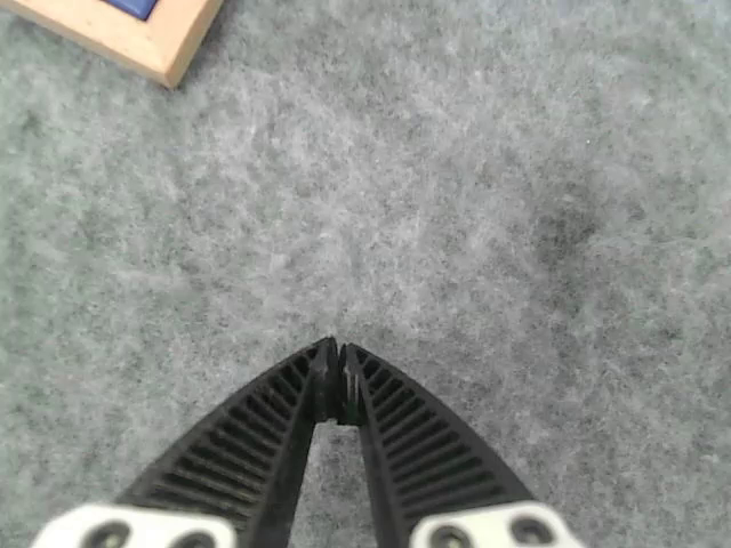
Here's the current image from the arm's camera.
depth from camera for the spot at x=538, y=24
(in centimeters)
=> 15.1 centimeters
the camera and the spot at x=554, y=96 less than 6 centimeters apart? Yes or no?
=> No
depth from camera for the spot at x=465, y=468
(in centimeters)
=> 8.9 centimeters
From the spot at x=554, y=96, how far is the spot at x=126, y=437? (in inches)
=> 5.8 inches
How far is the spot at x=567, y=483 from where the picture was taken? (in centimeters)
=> 14.4 centimeters
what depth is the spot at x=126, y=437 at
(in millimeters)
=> 125 millimeters
